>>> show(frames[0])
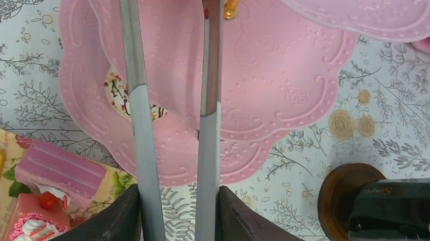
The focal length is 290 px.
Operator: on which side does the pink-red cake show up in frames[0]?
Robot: left
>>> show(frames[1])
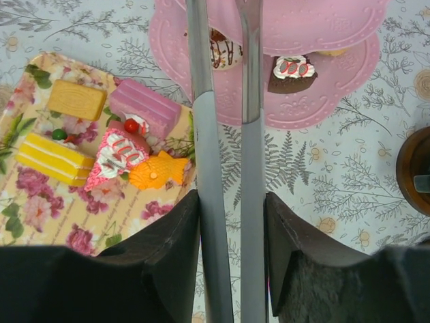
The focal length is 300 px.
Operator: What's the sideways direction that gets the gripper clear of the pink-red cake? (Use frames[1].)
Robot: right
